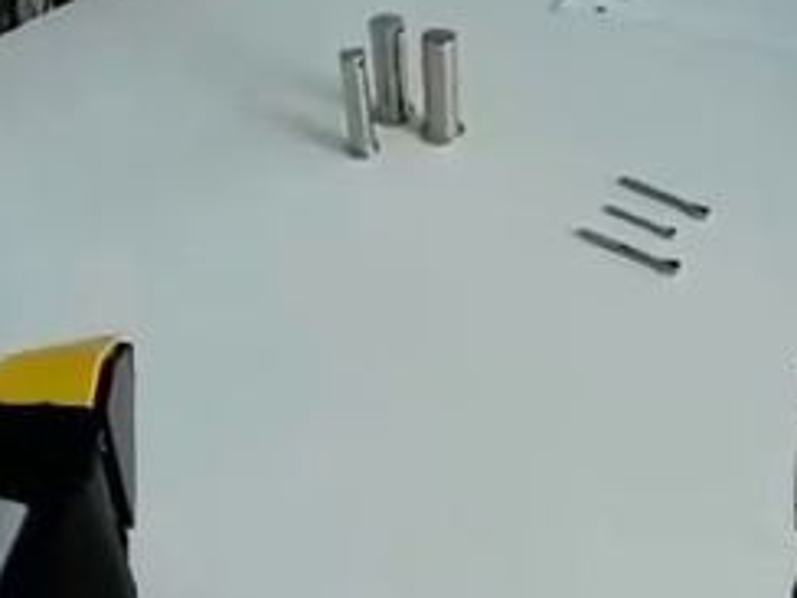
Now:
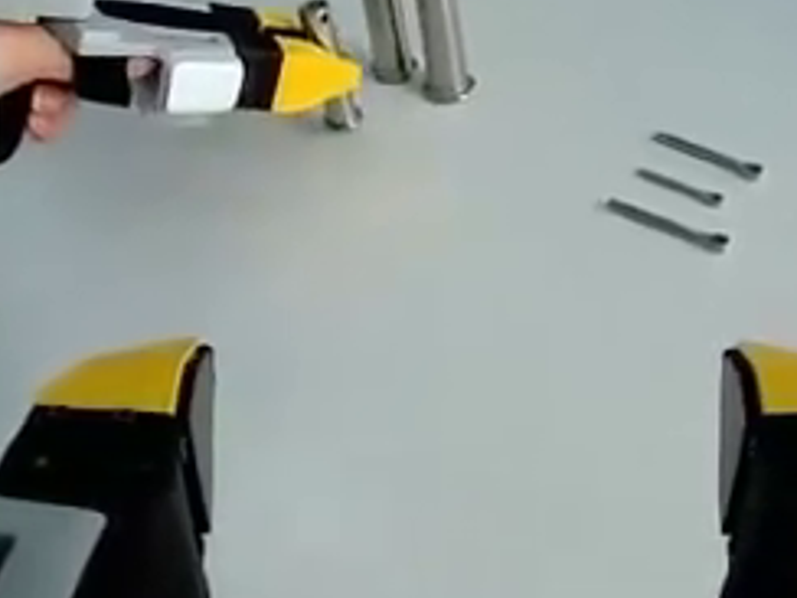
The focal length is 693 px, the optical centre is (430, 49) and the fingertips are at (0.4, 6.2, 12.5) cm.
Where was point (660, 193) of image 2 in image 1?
[622, 225]
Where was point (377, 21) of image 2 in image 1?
[383, 69]
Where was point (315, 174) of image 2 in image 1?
[327, 197]
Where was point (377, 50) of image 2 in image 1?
[381, 95]
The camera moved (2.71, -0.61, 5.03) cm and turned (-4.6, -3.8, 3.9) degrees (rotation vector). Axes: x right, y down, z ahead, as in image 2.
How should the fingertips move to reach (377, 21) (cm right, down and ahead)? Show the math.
Match in image 1: (383, 69)
Lens distortion: small
With the camera's turn undone = (383, 69) rotated by (4.6, 3.8, -3.9) degrees = (429, 15)
Shift in x = 429 - 377 = 52 px
Pixels from centre = 429 - 430 = -1 px
Depth = (focal length * move right - pixels from centre * move ahead) / shift = (693 * 2.71 - (-1) * 5.03) / 52 = (1878.03 - (-5.03)) / 52 = 1883.06 / 52 = 36.2 cm
Right of the camera = (x - centre x) * depth / focal length = (377 - 430) * 36.2 / 693 = -2.8 cm
Down from the camera = (y - centre y) * depth / focal length = (21 - 49) * 36.2 / 693 = -1.5 cm
From the fingertips = (right, down, depth) - fingertips = (-2.8, -1.5, 36.2) - (0.4, 6.2, 12.5) = (-3.2, -7.7, 23.7) cm
If I closed now, would that point be between the fingertips? no
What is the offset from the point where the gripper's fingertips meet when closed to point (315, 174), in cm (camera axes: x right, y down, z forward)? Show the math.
Match in image 1: (327, 197)
Lens distortion: small
With the camera's turn undone = (327, 197) rotated by (4.6, 3.8, -3.9) degrees = (383, 144)
Shift in x = 383 - 315 = 68 px
Pixels from centre = 383 - 430 = -47 px
Depth = (focal length * move right - pixels from centre * move ahead) / shift = (693 * 2.71 - (-47) * 5.03) / 68 = (1878.03 - (-236.41)) / 68 = 2114.44 / 68 = 31.1 cm
Right of the camera ≈ -5.3 cm
Down from the camera ≈ 5.8 cm
From the fingertips = (right, down, depth) - fingertips = (-5.3, 5.8, 31.1) - (0.4, 6.2, 12.5) = (-5.7, -0.4, 18.6) cm
If I closed now, would that point be between the fingertips? no
